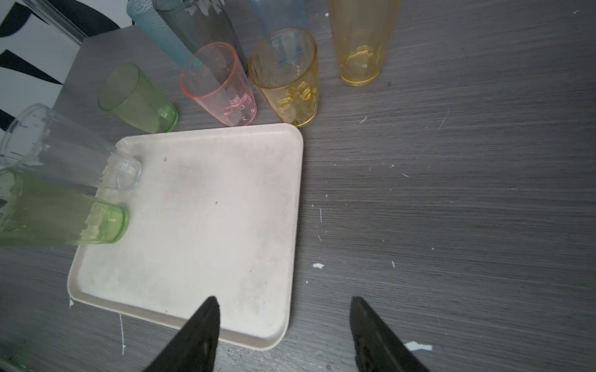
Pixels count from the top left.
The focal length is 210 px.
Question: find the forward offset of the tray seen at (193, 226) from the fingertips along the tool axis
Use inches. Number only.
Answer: 7.5

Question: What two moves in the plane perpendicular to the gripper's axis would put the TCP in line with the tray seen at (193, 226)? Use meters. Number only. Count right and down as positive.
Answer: (-0.144, 0.099)

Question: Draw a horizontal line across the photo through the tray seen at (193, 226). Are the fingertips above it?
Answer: no

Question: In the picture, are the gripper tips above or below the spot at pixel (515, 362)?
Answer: above

